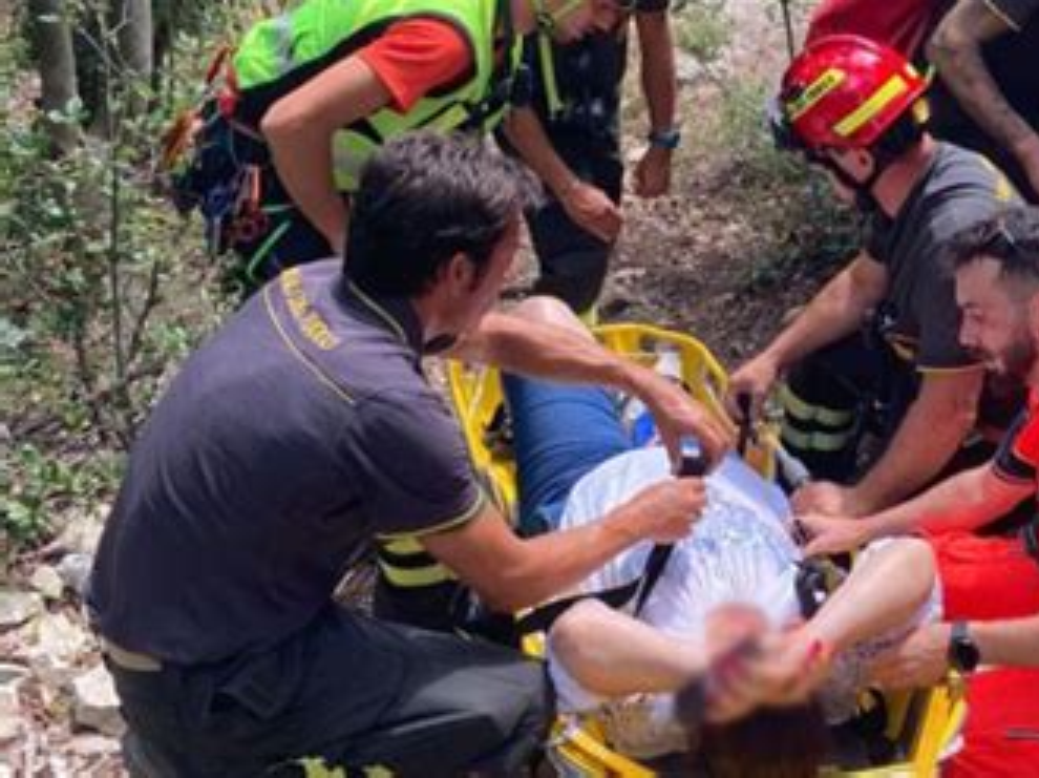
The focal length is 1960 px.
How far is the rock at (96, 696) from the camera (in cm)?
413.3
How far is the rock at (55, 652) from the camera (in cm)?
438.3
